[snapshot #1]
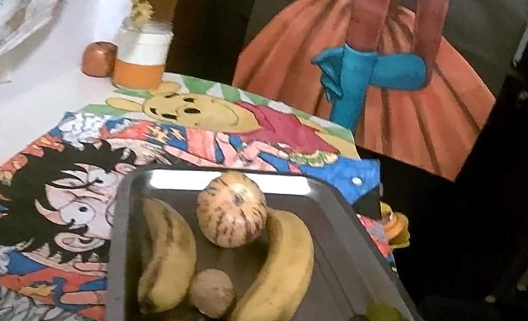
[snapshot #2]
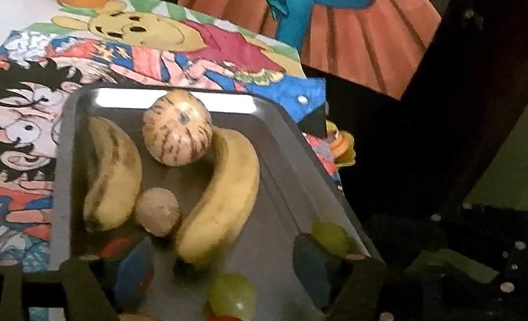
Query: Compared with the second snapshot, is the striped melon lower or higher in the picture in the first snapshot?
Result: lower
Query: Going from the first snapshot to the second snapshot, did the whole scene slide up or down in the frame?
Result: up
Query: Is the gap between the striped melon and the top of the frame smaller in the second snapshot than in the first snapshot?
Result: yes
